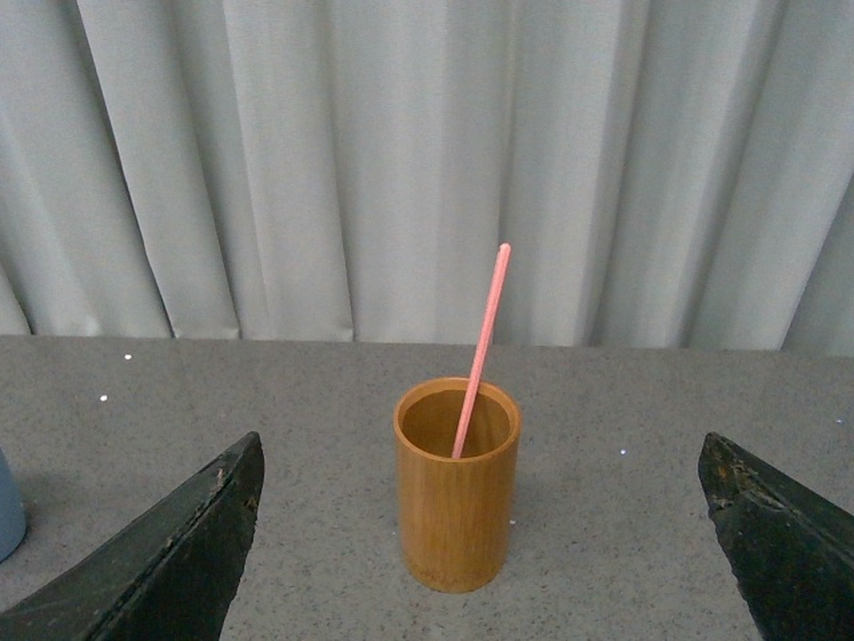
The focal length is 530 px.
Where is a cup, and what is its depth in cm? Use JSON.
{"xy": [455, 501], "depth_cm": 32.4}
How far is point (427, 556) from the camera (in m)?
0.359
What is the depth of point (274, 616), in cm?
35.8
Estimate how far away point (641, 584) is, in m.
0.377
